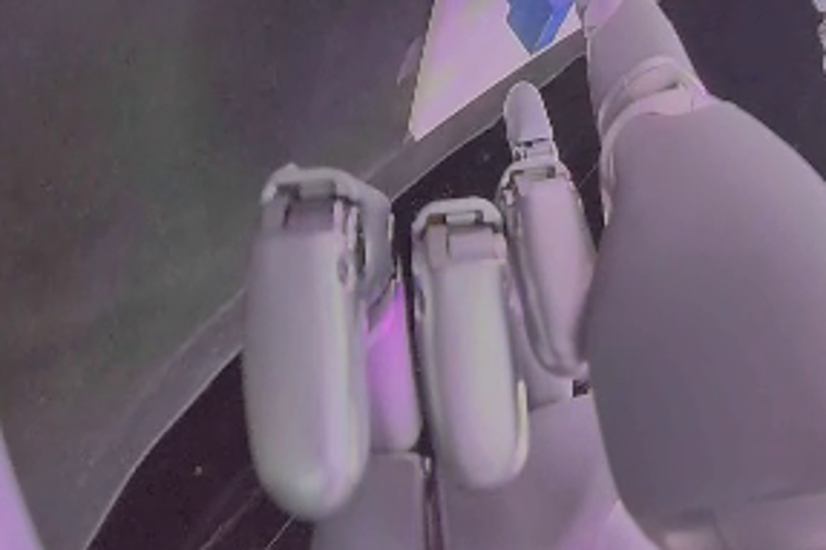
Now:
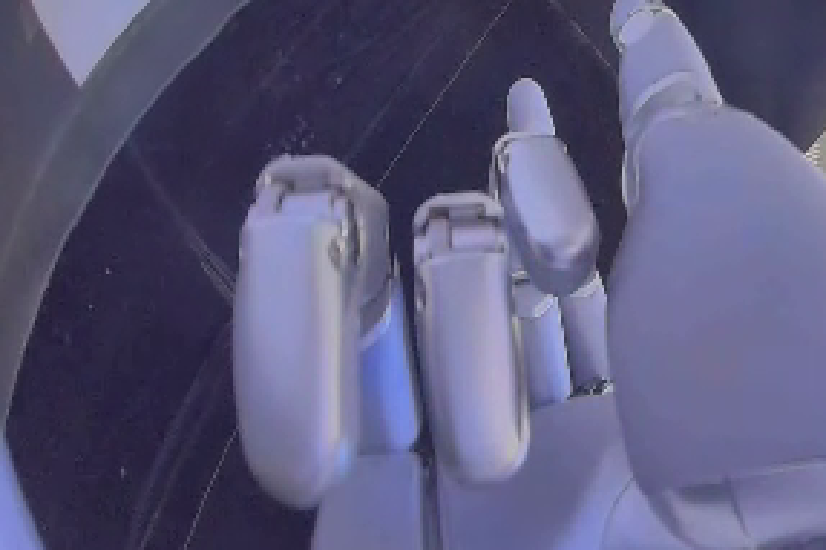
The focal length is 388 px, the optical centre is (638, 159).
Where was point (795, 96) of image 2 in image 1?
out of view
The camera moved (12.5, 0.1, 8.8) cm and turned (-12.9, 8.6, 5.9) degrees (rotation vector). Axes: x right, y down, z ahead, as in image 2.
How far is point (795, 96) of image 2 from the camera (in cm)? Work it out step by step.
Same point in image 1: out of view, so can't triangulate
Depth ≈ 126.9 cm
